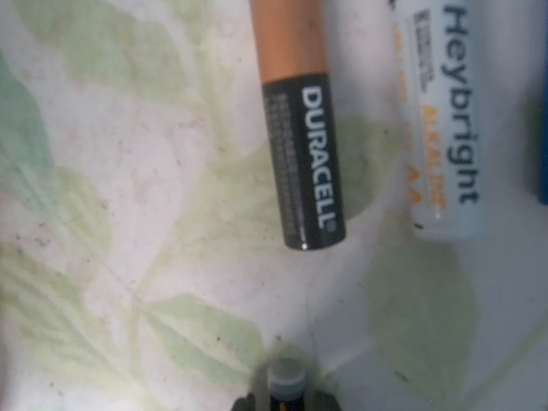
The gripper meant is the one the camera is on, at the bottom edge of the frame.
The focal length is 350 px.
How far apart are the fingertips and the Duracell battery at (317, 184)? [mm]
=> Roughly 62 mm.
